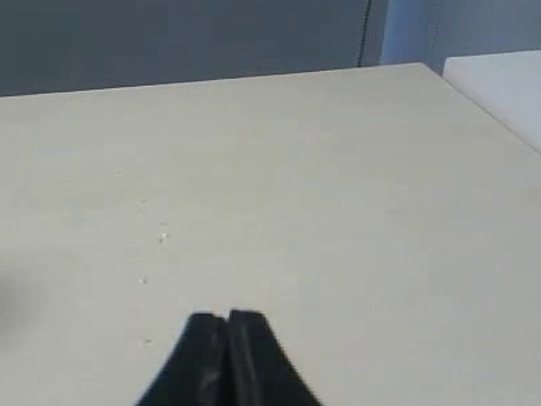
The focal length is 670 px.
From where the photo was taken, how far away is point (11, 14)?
771 millimetres

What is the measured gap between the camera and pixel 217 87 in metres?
0.609

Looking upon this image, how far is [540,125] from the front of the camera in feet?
1.779

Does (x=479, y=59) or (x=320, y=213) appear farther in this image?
(x=479, y=59)

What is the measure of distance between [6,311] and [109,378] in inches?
3.22

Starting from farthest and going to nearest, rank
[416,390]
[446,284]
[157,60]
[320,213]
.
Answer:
[157,60]
[320,213]
[446,284]
[416,390]

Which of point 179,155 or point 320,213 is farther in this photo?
point 179,155

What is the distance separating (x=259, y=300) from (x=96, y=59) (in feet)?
1.829

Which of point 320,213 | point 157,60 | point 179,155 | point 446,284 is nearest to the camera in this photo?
point 446,284

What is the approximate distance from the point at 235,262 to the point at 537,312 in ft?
0.559

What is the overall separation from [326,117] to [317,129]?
0.021 metres

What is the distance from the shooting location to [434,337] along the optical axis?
0.361 metres

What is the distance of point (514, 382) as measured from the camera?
1.110 feet

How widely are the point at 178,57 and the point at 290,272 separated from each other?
54.4 centimetres

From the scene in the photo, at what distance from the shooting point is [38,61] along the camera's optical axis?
0.814 metres

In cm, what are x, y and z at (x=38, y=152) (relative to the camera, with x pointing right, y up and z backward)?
(-18.1, 3.9, -51.3)

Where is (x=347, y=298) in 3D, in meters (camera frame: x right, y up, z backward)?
(0.044, -0.054, -0.384)

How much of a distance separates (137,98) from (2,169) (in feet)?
0.475

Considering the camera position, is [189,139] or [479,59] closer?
[189,139]

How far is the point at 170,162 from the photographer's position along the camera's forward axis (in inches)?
19.76

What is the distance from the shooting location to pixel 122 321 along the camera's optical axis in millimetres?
367

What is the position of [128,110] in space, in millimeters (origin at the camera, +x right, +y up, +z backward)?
(-124, 80, -572)

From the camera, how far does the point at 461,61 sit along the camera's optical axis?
642mm
